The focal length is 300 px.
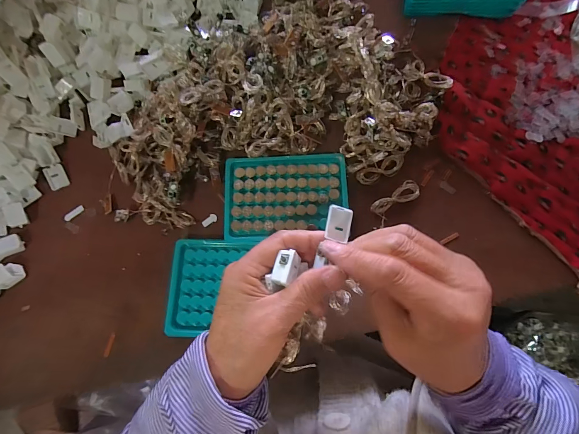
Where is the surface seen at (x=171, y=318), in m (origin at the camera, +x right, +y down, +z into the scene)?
(-0.117, 0.101, 0.303)

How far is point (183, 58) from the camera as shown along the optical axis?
365 millimetres

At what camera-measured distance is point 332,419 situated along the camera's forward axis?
0.289 m

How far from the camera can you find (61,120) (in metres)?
0.363

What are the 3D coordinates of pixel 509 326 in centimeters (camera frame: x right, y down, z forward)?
(65.3, 32.3, 89.8)

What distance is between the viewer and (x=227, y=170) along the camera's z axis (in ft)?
1.112

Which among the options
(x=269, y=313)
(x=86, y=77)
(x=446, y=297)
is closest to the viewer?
(x=446, y=297)

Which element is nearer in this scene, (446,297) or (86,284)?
(446,297)

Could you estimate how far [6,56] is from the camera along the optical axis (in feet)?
1.115

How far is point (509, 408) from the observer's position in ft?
0.676

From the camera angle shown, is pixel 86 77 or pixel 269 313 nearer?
pixel 269 313

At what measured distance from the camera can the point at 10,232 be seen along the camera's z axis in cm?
34.0

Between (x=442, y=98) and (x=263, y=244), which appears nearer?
(x=263, y=244)

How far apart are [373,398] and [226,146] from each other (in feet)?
0.995

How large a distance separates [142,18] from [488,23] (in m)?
0.429

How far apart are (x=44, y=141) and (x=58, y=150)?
19 millimetres

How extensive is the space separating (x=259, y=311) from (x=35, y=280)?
0.941ft

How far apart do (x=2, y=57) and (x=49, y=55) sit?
0.044m

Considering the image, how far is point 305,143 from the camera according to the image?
1.112 feet

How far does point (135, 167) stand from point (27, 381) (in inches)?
10.12

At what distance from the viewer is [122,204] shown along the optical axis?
0.354 meters

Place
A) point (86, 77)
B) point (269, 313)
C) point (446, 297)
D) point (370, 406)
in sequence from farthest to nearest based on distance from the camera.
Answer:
point (86, 77) > point (370, 406) > point (269, 313) > point (446, 297)

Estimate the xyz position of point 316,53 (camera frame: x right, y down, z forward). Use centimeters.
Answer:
(2.9, -17.6, 32.1)
